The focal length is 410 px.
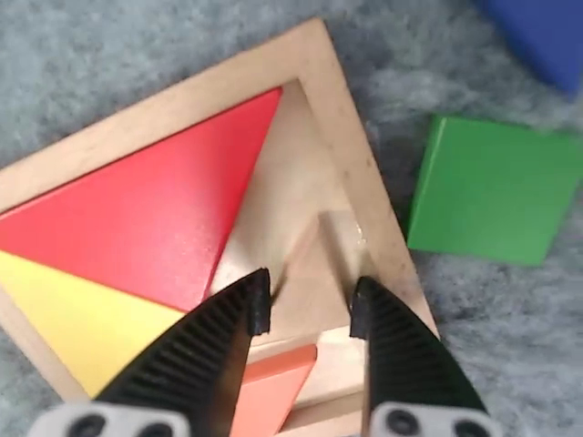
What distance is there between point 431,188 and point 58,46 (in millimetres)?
97

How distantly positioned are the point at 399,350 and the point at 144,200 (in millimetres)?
72

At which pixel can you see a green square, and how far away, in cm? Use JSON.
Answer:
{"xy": [486, 187], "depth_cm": 9.8}

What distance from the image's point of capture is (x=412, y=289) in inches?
4.46

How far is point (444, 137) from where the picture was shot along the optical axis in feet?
0.31

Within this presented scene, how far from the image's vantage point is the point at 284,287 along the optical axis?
121 mm

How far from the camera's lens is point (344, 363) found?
0.435 ft

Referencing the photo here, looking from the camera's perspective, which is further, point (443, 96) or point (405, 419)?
point (443, 96)

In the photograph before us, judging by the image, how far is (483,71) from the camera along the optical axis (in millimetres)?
94

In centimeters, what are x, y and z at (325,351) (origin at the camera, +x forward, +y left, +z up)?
(13.1, -1.2, -4.3)

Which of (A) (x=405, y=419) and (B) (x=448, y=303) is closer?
(A) (x=405, y=419)

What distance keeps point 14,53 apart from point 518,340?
16.1 cm

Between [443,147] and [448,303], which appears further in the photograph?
[448,303]

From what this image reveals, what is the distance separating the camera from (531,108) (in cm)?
9.5

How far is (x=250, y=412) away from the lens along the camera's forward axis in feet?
0.44

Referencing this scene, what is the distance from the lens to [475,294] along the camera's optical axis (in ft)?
0.40

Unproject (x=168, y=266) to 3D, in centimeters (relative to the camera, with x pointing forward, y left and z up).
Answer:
(11.6, 3.3, -1.5)

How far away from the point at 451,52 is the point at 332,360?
3.70 inches
